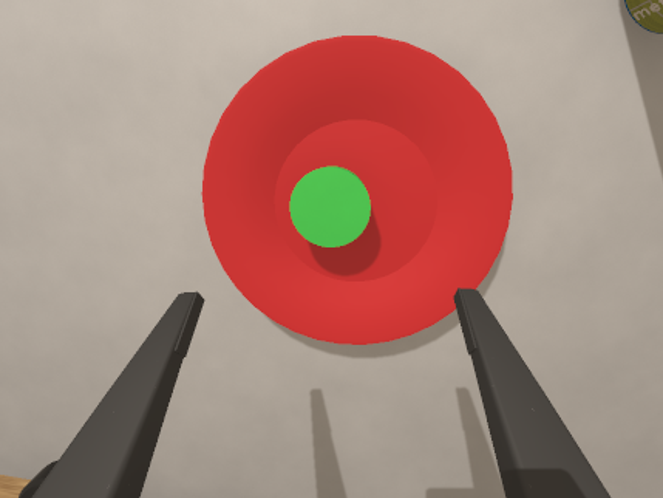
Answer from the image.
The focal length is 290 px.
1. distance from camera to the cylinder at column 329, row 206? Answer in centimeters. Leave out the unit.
18.3
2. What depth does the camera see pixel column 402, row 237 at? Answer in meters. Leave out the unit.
0.210
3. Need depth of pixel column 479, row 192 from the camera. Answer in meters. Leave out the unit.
0.187
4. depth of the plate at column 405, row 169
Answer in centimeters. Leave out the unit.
19.5
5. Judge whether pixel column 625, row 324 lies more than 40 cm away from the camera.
no
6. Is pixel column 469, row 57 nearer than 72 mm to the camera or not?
no
